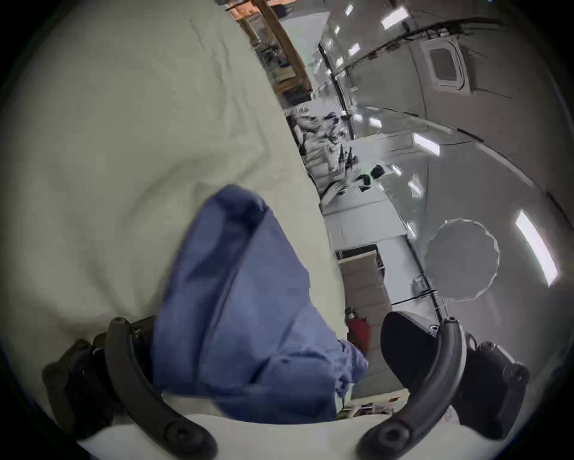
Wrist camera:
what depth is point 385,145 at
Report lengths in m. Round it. 4.97 m
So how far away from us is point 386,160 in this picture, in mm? 5271 mm
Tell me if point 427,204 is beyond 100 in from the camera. Yes
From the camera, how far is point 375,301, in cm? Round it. 106 cm
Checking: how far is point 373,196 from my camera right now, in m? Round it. 3.48 m
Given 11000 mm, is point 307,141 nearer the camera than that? Yes
